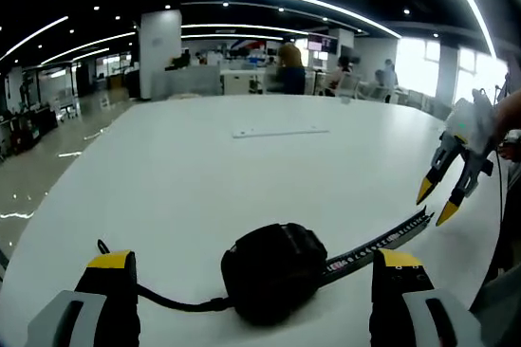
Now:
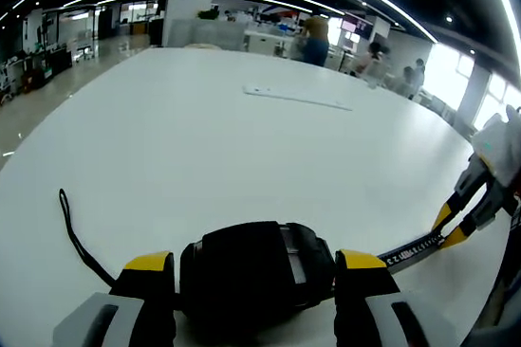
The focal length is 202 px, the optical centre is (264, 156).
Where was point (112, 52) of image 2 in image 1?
[94, 109]
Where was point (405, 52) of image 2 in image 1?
[373, 56]
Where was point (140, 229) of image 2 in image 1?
[179, 261]
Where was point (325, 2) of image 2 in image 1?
[287, 26]
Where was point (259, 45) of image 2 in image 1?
[234, 83]
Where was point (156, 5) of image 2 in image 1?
[129, 56]
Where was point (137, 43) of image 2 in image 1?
[116, 97]
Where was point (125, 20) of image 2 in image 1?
[102, 75]
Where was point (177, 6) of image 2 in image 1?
[150, 55]
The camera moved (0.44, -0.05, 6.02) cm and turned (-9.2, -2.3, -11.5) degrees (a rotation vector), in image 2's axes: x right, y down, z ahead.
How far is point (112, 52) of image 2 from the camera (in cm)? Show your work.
Same point in image 1: (94, 109)
Lens distortion: too large to triangulate
Depth by eye ~ 334.0 cm
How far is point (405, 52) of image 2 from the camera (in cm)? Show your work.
Same point in image 1: (373, 56)
Lens distortion: too large to triangulate
Depth by eye ~ 432.6 cm
